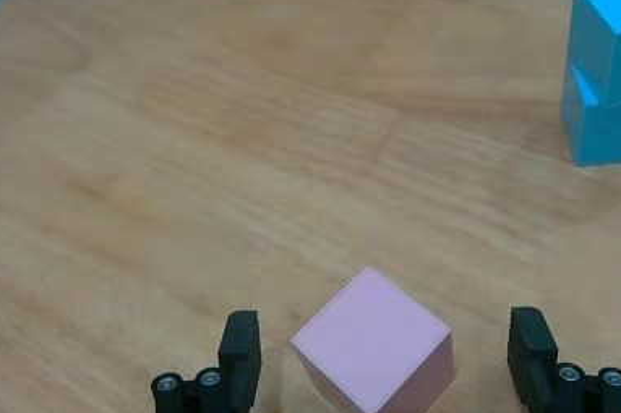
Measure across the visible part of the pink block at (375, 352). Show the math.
Physical size ≈ 4.0 cm
Edge pixels: (324, 307), (431, 402)
Size in pixels = √((431 − 324)² + (402 − 307)²) = 143 px
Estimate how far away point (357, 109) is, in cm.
26.6
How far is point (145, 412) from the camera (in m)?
0.192
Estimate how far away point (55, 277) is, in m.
0.233
